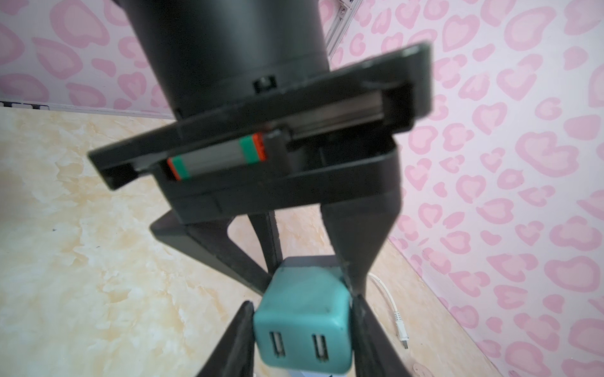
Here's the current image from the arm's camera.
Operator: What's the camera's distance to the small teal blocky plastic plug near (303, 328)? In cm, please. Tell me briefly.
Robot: Depth: 8.4 cm.
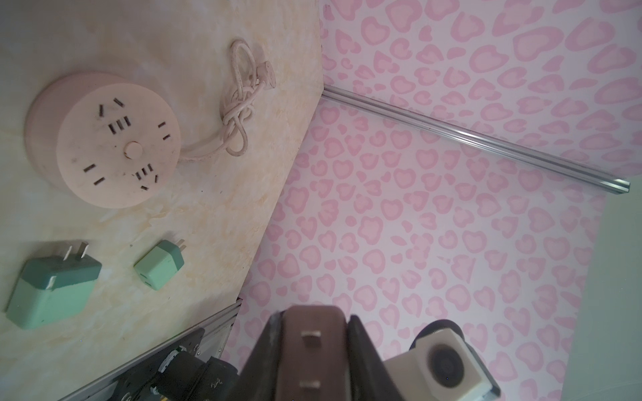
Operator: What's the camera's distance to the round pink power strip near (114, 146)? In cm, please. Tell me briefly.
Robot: Depth: 17.6 cm.
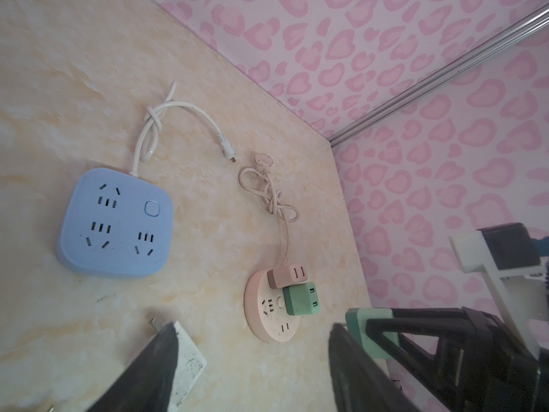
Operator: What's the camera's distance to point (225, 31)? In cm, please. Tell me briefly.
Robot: Depth: 48.9 cm.
